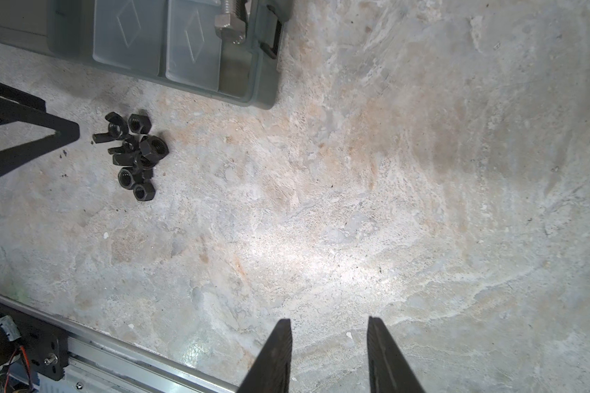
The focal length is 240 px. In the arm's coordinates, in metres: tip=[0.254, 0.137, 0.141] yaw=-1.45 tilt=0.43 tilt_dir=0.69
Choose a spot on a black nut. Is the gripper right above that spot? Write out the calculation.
Black nut: pixel (144, 191)
Spot straight below the gripper: (360, 238)
Offset right in the image ≈ -0.230 m
Offset up in the image ≈ 0.037 m
Image right, in the arm's axes = (cos(yaw), sin(yaw)) = (cos(-1.45), sin(-1.45)) = (0.121, -0.993)
Image up, in the arm's axes = (-sin(yaw), cos(yaw)) = (0.993, 0.121)
Move = offset right × image right + offset up × image up = -0.230 × (0.121, -0.993) + 0.037 × (0.993, 0.121) = (0.009, 0.233) m
New position = tip + move = (0.254, 0.137) + (0.009, 0.233) = (0.263, 0.370) m
Length of the move = √(0.009² + 0.233²) = 0.233 m
Lined up (within 0.02 m)? 0.233 ≥ 0.02, so no
